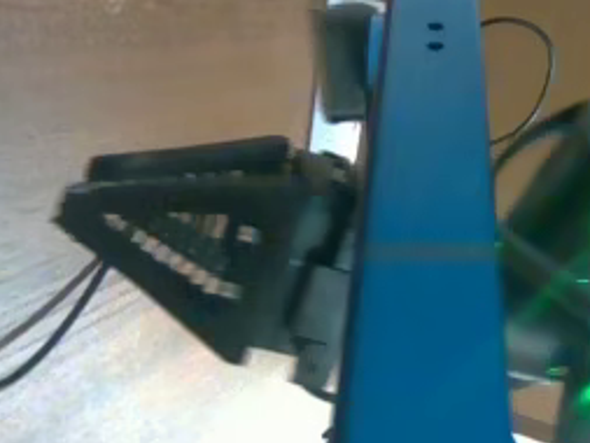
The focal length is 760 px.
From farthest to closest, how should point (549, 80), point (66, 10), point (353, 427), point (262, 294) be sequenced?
point (549, 80) > point (66, 10) > point (262, 294) > point (353, 427)

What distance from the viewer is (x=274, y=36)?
0.539m

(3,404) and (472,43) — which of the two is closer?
(472,43)

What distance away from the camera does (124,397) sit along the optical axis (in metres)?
0.484

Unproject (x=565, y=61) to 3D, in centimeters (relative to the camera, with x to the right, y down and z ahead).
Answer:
(34.3, -20.3, 91.0)

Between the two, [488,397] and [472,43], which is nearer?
[488,397]

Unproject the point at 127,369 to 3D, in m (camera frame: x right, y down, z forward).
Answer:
(-0.095, 0.086, 0.478)

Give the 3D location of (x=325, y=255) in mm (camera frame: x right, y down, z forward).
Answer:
(11, 11, 262)

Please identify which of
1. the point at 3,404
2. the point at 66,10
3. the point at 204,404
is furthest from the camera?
the point at 204,404

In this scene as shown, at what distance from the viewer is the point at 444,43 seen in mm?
119

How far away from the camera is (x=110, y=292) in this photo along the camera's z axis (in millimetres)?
443

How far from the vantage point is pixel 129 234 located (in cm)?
27.8

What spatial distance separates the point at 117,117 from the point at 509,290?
0.740 feet

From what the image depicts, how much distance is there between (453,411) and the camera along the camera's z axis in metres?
0.075

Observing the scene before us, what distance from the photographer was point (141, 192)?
26.9cm

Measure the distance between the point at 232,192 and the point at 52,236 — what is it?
0.517 feet

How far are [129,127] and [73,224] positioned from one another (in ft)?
0.508

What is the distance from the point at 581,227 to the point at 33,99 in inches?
9.46

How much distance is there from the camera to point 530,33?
0.925m

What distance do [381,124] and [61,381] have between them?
1.172 ft

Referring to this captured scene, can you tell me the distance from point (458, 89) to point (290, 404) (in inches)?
26.67

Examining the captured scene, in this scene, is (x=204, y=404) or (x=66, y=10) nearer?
(x=66, y=10)

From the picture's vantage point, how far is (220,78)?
0.489 metres
